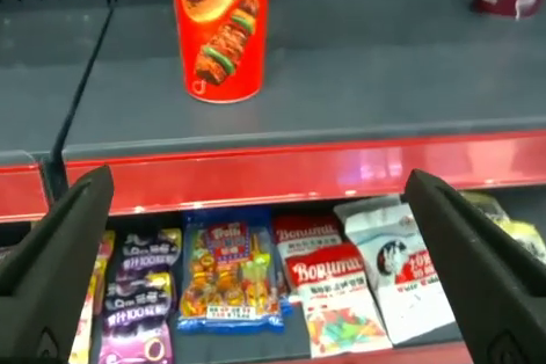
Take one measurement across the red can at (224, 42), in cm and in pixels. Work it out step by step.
Real size ~ 6.2 cm
Edges: (180, 42), (264, 42)
Size in the image = 264 - 180 = 84 px
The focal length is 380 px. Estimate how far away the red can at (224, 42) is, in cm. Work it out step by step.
Depth = focal length * real size / size in the image = 380 * 6.2 / 84 = 28.0 cm
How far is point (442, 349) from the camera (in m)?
0.585
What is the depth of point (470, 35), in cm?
37.9
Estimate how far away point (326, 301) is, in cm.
59.3
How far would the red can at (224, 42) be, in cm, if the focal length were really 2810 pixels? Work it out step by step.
Depth = focal length * real size / size in the image = 2810 * 6.2 / 84 = 207.4 cm
